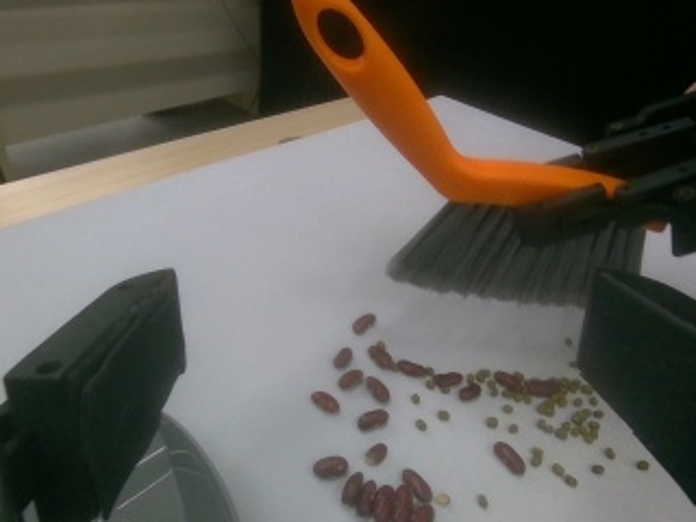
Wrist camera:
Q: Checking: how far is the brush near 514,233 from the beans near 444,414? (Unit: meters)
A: Straight-line distance, the brush near 514,233 to the beans near 444,414: 0.099 m.
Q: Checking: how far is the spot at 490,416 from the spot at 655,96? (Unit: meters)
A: Straight-line distance, the spot at 490,416 to the spot at 655,96: 0.715 m.
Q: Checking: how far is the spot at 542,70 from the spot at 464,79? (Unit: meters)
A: Straight-line distance, the spot at 542,70 to the spot at 464,79: 0.203 m.
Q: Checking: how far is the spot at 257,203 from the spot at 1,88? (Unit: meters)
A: Straight-line distance, the spot at 257,203 to the spot at 1,88: 1.204 m.
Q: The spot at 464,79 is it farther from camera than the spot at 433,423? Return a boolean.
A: True
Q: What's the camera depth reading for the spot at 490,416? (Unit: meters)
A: Relative to the camera, the spot at 490,416 sits at a depth of 0.243 m.
